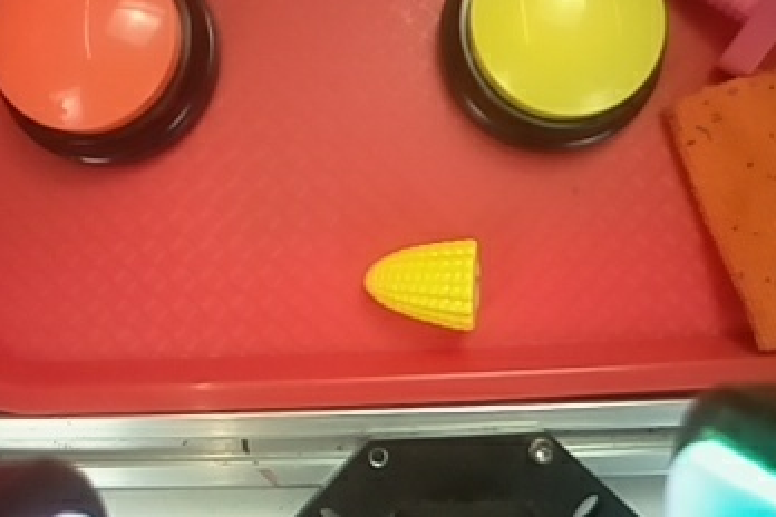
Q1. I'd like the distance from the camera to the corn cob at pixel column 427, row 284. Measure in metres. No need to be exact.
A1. 0.27 metres

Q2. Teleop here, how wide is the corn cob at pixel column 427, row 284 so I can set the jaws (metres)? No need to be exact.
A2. 0.03 metres

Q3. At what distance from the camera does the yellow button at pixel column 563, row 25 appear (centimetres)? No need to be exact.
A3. 26 centimetres

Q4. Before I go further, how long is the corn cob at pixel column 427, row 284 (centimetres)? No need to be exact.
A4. 4 centimetres

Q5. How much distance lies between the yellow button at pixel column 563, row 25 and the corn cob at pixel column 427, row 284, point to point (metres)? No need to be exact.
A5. 0.10 metres

